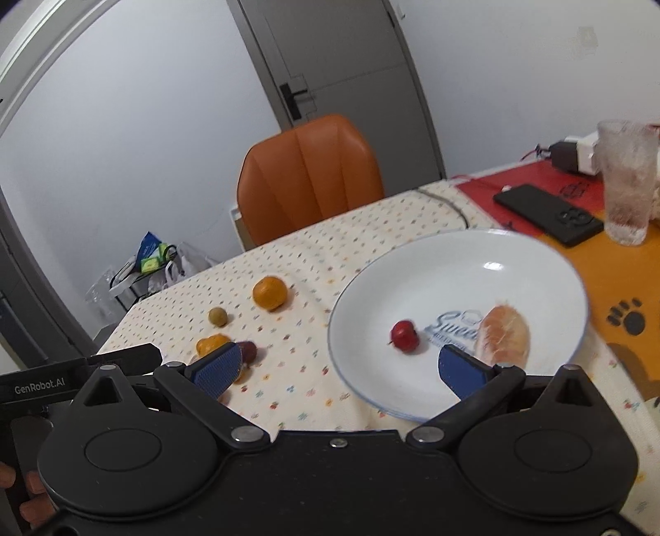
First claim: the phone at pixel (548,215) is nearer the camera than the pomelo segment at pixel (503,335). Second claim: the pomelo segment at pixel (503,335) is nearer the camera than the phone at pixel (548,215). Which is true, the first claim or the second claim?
The second claim.

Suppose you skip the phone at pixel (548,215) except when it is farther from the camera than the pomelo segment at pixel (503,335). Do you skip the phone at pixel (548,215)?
No.

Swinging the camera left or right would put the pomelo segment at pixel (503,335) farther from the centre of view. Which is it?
Left.

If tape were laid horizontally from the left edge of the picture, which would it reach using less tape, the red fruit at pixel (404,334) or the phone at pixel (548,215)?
The red fruit.

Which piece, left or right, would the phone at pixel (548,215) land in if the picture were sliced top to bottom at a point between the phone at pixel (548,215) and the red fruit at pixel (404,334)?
Right.

